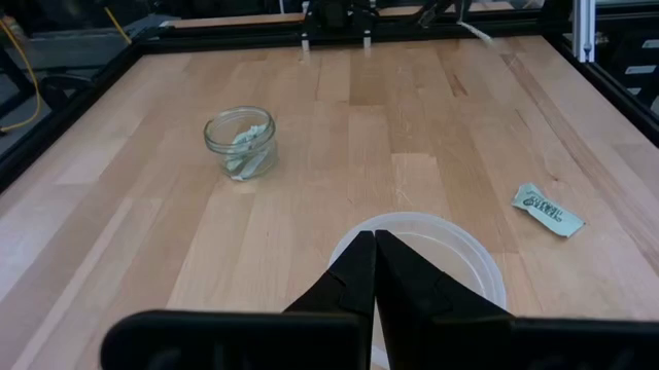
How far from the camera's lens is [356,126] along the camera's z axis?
0.409 metres

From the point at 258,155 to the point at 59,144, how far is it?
0.283 meters

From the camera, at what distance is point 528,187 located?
31.6 centimetres

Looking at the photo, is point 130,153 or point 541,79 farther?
point 541,79

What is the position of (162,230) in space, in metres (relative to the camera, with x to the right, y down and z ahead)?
(-0.160, 0.039, 0.310)

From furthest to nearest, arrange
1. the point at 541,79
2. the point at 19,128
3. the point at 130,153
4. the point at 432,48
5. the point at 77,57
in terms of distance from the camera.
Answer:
the point at 77,57 → the point at 19,128 → the point at 432,48 → the point at 541,79 → the point at 130,153

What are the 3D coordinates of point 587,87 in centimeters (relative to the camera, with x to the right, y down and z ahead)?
(34.2, -13.6, 44.3)

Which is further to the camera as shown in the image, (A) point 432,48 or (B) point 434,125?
(A) point 432,48

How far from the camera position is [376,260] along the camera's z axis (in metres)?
0.085

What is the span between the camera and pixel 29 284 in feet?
0.910

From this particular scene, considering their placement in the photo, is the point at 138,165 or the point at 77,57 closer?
the point at 138,165

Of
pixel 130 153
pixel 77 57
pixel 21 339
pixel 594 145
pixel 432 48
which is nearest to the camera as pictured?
pixel 21 339

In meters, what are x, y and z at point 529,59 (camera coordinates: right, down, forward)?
(0.304, -0.200, 0.509)

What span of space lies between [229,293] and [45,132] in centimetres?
35.9

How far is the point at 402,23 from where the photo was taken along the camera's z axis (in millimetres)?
585

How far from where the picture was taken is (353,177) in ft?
1.136

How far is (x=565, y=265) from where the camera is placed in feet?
0.851

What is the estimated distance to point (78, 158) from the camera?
15.66 inches

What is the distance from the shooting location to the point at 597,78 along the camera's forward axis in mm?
450

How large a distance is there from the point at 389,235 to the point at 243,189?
0.267 m

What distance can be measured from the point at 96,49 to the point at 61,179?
3358 millimetres

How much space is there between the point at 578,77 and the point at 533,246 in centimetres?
33.1

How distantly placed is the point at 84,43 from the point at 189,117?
11.628 ft
